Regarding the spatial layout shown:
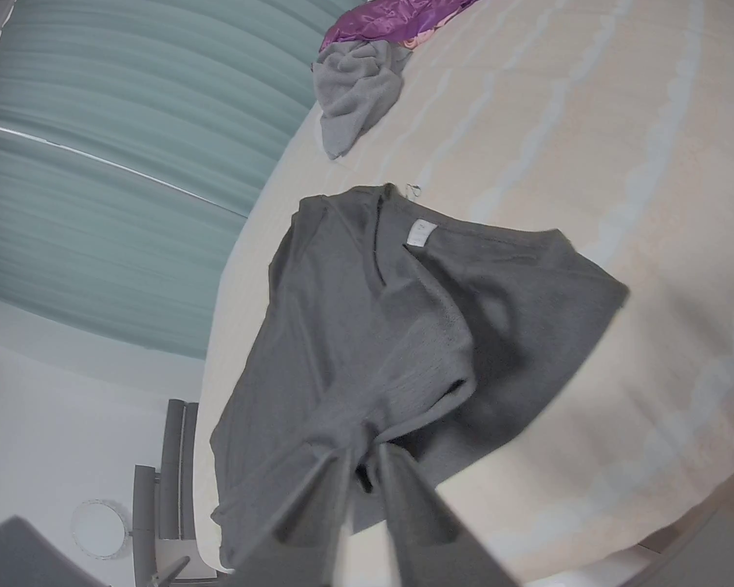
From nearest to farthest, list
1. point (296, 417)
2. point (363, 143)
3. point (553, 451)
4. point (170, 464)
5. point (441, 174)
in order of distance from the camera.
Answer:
point (553, 451) → point (441, 174) → point (296, 417) → point (363, 143) → point (170, 464)

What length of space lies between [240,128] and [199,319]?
1.58 metres

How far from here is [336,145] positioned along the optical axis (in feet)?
1.26

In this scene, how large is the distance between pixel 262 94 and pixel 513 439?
1.75 meters

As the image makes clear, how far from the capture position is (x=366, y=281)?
0.724 feet

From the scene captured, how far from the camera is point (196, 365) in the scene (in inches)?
87.53

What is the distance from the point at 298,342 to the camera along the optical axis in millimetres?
279

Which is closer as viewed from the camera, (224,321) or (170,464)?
(224,321)

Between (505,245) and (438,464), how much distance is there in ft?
0.42

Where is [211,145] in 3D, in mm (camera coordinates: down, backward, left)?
(-900, -1241, 908)

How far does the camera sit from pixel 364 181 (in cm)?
29.9

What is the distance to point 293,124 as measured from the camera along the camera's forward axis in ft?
4.36

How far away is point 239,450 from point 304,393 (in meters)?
0.23

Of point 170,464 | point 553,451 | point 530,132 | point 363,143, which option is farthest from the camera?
point 170,464

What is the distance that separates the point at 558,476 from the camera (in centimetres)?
8.0

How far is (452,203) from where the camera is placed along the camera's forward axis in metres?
0.18

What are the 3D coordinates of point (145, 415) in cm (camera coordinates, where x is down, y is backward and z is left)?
(100.6, -155.9, 192.4)

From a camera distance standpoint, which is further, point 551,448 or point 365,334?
point 365,334

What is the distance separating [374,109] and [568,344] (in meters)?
0.38

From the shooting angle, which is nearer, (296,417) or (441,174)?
(441,174)

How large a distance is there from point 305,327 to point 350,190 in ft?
0.55

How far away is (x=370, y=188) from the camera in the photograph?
26.3 cm

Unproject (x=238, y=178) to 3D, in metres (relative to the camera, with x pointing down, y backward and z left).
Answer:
(-0.733, -1.411, 0.791)
